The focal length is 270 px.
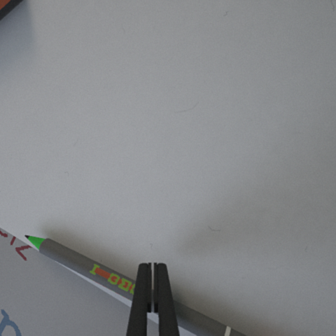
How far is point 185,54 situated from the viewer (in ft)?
0.402

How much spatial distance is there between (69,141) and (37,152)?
0.079ft

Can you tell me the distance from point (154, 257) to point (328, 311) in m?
0.072

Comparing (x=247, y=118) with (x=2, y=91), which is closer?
(x=247, y=118)

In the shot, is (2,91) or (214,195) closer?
(214,195)

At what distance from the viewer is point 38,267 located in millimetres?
158

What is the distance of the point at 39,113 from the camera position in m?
0.152

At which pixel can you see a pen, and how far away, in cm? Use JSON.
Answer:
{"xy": [127, 287], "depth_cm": 12.8}

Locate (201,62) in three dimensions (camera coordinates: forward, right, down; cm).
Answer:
(12.0, 1.4, -4.6)

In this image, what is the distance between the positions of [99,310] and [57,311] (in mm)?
30

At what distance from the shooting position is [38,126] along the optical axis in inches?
5.99

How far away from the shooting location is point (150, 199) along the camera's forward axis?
0.430ft

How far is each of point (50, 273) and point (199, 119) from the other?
0.122m

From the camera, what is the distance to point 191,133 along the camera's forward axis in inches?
4.84

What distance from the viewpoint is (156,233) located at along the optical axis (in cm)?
13.1

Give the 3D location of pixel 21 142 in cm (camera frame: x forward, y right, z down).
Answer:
(15.7, -8.7, -1.5)

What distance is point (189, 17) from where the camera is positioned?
0.121m
